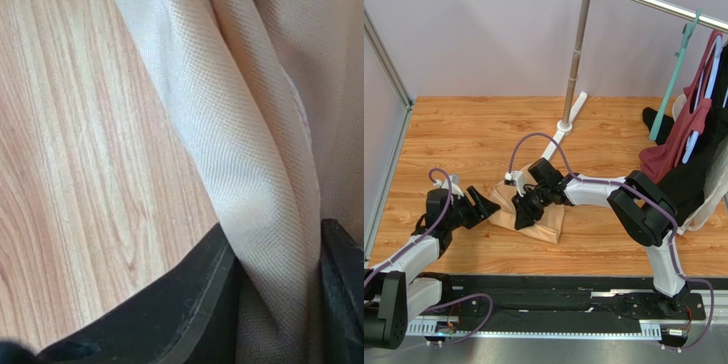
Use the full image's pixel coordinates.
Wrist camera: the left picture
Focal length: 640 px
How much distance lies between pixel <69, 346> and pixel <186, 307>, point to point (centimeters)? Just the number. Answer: 1.9
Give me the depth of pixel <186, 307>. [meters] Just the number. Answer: 0.093
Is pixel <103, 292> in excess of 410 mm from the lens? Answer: No.
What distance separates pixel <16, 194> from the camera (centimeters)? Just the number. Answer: 22.7
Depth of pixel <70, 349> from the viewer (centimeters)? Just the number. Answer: 7.8
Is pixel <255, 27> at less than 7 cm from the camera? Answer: No.
